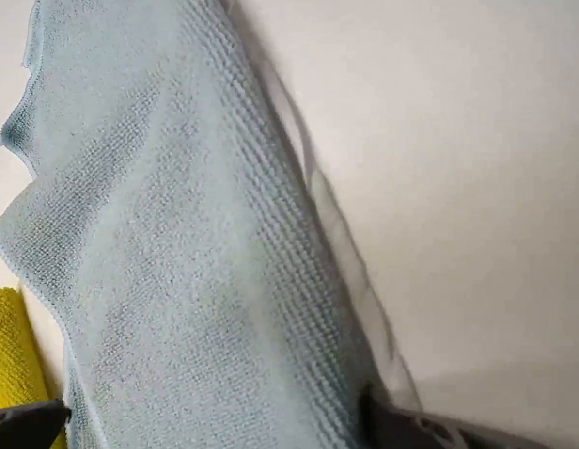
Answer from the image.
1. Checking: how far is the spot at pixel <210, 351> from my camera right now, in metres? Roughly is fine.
Maybe 0.14 metres.
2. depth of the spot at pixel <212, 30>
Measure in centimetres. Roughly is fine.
That's 15 centimetres.
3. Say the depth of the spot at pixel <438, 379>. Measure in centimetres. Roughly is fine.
Close to 11 centimetres.
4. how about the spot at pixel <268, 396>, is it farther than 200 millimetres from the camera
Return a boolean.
false
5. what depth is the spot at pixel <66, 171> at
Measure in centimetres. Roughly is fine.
The camera is 19 centimetres from the spot at pixel <66, 171>.
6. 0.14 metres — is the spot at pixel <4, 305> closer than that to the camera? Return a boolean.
false
